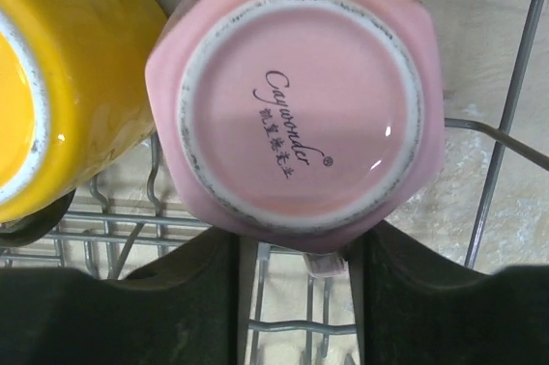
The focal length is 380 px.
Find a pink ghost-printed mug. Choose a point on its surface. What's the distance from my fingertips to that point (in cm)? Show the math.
Where the fingertips would meet: at (301, 200), depth: about 15.0 cm
Pink ghost-printed mug: at (294, 73), depth: about 7.5 cm
Forward = object depth - fingertip depth = 7.5 - 15.0 = -7.5 cm
Right of the fingertips: about -0.1 cm
Down from the fingertips: about -3.3 cm
Distance = sqrt(forward^2 + right^2 + down^2) = sqrt((-7.5)^2 + (-0.1)^2 + (-3.3)^2) = 8.2 cm
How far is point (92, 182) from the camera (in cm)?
20.0
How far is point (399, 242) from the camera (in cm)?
9.3
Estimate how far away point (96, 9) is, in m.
0.117
